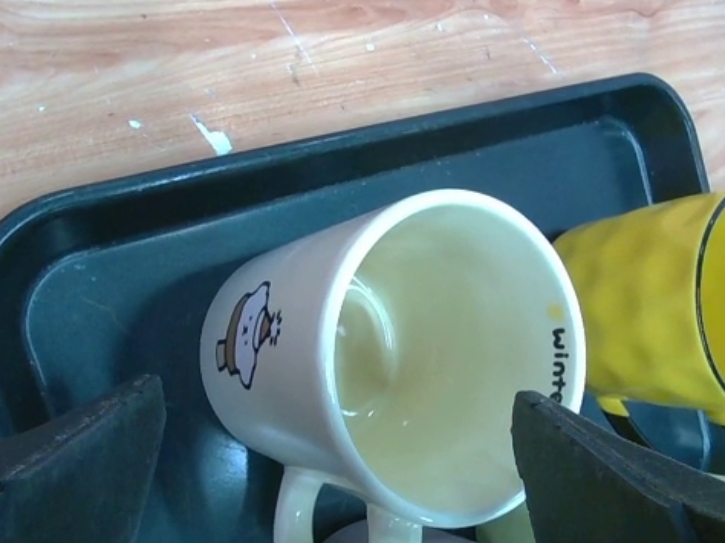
Question: What's the remaining forward stroke to the tray @ (86, 294)?
Answer: Around 45 millimeters

Question: Which way to the tray @ (86, 294) from the tool tip, left or right?
Answer: Left

